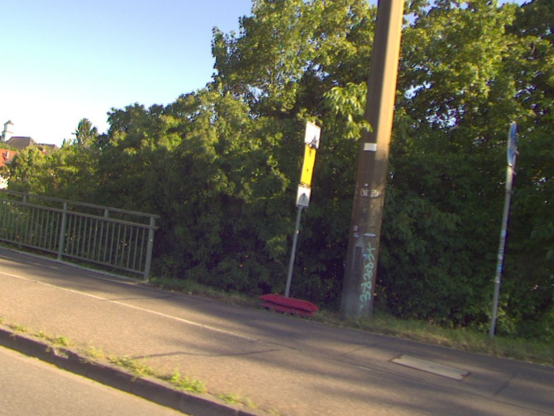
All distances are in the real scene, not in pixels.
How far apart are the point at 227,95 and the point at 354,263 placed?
230 inches

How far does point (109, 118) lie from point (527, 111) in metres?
9.38

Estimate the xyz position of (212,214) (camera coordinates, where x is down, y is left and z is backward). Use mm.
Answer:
(116, 1187, -10293)

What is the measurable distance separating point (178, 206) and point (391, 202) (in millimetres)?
3883

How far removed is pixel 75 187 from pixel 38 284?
3822 millimetres

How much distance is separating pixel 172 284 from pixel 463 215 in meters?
5.24

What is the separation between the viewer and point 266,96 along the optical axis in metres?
12.2

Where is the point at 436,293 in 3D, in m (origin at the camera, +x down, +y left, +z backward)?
(1.41, -2.70, -10.15)

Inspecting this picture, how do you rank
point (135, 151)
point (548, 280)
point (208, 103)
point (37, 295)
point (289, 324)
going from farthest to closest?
point (208, 103) > point (135, 151) > point (548, 280) > point (289, 324) > point (37, 295)

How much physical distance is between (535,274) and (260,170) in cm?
492

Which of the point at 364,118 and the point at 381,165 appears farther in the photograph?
the point at 364,118

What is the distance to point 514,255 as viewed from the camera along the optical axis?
10496 mm

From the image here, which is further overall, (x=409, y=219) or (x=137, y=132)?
(x=137, y=132)

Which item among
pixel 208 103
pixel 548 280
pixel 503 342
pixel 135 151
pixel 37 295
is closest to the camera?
pixel 37 295

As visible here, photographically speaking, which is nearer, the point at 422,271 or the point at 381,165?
the point at 381,165

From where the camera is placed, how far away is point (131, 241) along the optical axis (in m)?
10.4

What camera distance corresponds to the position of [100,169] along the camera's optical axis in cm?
1319

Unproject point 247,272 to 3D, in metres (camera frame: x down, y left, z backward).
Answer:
(1.11, 0.54, -10.13)

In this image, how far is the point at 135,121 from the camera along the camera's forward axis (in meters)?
12.9

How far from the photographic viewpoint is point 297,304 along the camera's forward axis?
884 cm

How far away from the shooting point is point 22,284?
26.3 feet

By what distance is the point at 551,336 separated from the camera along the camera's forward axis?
9.48m

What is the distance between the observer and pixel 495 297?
10.2 meters
